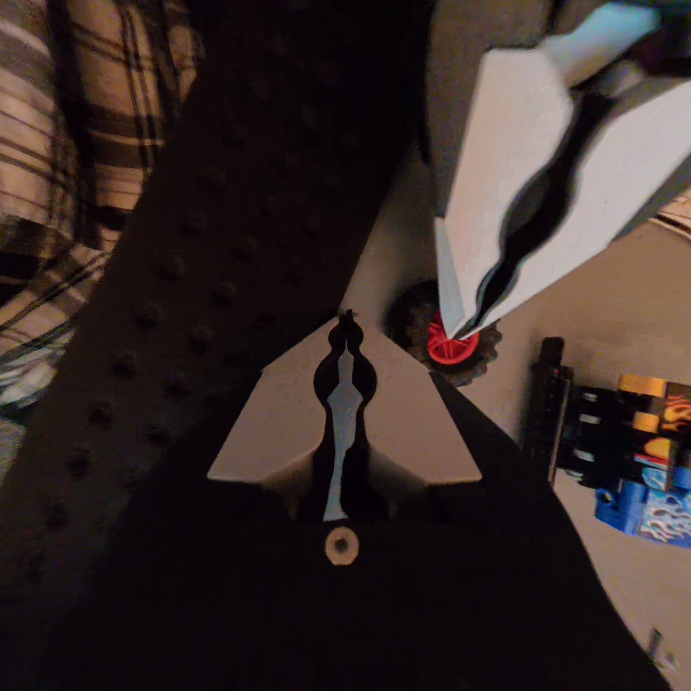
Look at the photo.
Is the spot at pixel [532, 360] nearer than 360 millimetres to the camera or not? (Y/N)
Y

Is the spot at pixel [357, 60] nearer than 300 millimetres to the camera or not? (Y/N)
Y

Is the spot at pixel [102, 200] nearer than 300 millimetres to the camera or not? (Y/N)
Y

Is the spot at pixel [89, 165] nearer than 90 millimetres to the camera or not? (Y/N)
N

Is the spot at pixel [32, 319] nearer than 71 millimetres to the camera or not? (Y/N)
N

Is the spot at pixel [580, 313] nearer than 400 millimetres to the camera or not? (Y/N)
Y

